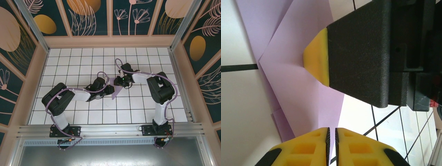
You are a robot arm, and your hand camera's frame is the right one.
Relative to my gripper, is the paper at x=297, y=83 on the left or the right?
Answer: left
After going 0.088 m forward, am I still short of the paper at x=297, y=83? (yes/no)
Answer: no
